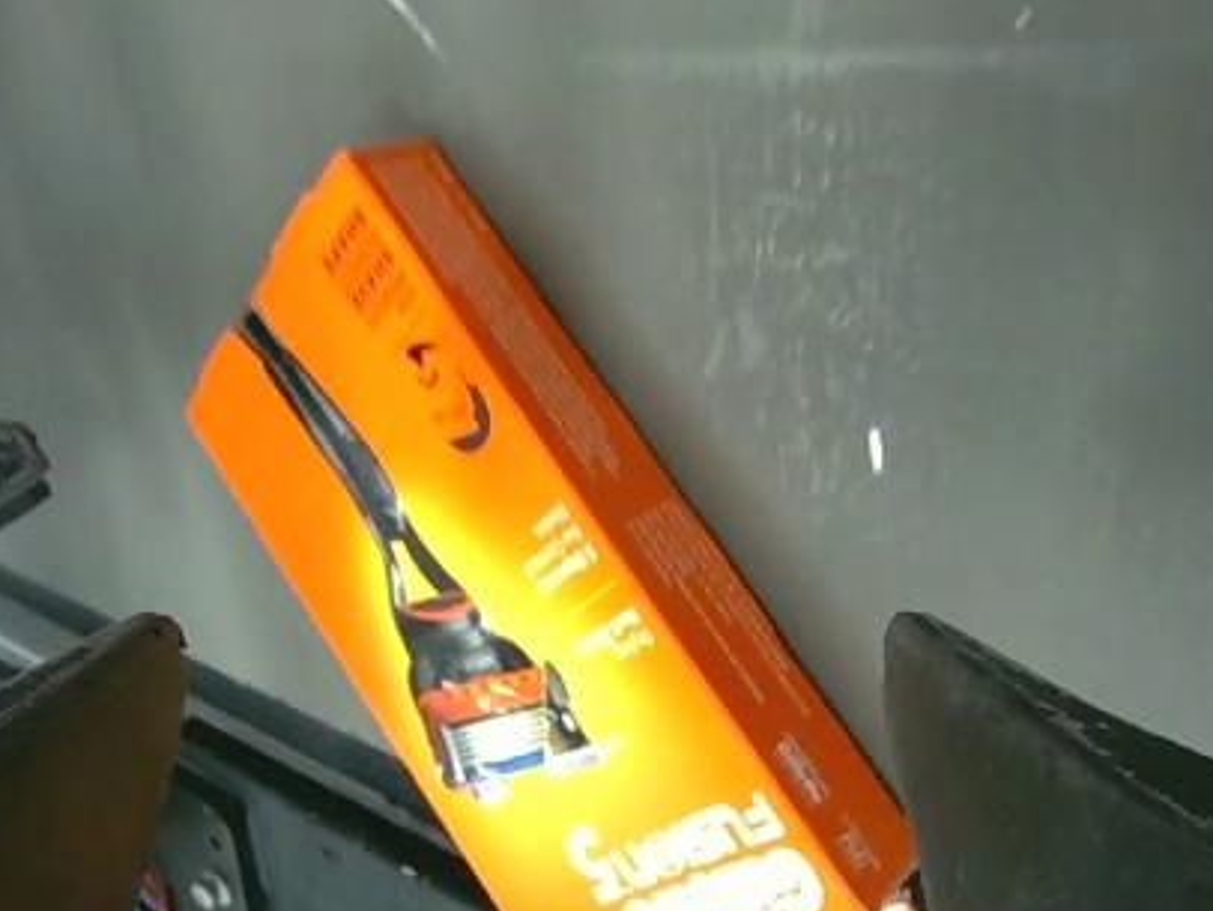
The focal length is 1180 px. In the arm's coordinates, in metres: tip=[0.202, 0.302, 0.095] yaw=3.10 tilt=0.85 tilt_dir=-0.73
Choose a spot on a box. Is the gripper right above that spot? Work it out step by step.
Box: pixel (664, 810)
Where the gripper would land: (842, 468)
Offset right in the image: about -0.020 m
Offset up in the image: about -0.072 m
Image right, in the arm's axes = (cos(yaw), sin(yaw)) = (cos(3.10), sin(3.10)) = (-0.999, 0.042)
Image up, in the arm's axes = (-sin(yaw), cos(yaw)) = (-0.042, -0.999)
Move = offset right * image right + offset up * image up = -0.020 * (-0.999, 0.042) + (-0.072) * (-0.042, -0.999) = (0.023, 0.071) m
Goal = tip + move = (0.202, 0.302) + (0.023, 0.071) = (0.225, 0.373) m
Length of the move = sqrt(0.023^2 + 0.071^2) = 0.075 m
Lined up (within 0.02 m)? 0.075 >= 0.02, so no
